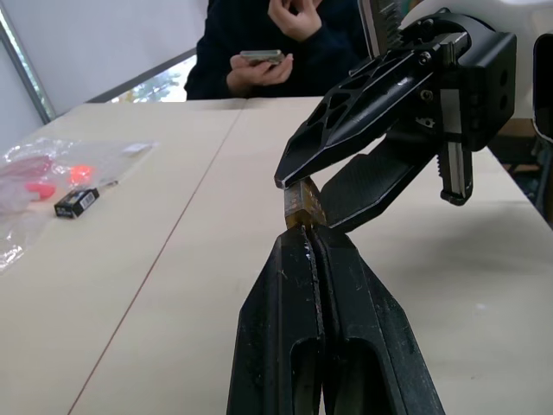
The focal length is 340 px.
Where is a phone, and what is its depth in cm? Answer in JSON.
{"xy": [260, 58], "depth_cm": 62.3}
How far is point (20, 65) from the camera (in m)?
0.769
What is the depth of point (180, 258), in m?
0.319
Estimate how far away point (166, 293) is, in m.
0.285
